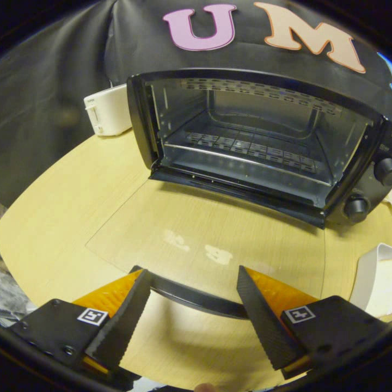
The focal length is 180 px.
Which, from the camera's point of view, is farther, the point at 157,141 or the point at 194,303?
the point at 157,141

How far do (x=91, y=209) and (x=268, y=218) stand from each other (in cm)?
29.2

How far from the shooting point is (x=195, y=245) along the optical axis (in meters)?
0.225

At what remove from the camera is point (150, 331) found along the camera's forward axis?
137 mm

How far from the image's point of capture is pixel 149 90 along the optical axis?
0.584ft

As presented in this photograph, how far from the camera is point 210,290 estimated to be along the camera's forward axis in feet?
0.581

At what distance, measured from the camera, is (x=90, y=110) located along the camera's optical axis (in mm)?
386

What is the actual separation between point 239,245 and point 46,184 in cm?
49.8

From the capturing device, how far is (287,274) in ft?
0.595

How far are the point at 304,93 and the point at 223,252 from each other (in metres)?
0.227

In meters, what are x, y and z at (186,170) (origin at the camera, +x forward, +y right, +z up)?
(0.260, -0.013, 0.042)

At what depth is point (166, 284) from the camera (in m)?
0.175

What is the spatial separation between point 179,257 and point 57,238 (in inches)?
9.01

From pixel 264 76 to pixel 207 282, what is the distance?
25.7 cm

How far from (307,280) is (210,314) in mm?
130

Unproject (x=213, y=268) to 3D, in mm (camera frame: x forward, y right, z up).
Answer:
(198, 21, -101)

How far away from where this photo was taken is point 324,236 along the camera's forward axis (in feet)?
0.687

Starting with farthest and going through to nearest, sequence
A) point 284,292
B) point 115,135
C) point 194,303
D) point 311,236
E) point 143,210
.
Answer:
point 115,135
point 143,210
point 311,236
point 194,303
point 284,292

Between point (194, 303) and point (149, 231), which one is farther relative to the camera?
point (149, 231)

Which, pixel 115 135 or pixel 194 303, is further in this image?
pixel 115 135

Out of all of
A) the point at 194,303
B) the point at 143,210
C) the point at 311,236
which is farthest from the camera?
the point at 143,210

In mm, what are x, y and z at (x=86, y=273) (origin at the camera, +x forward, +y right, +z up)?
(194, -154, -122)

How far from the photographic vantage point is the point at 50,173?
39.4 centimetres
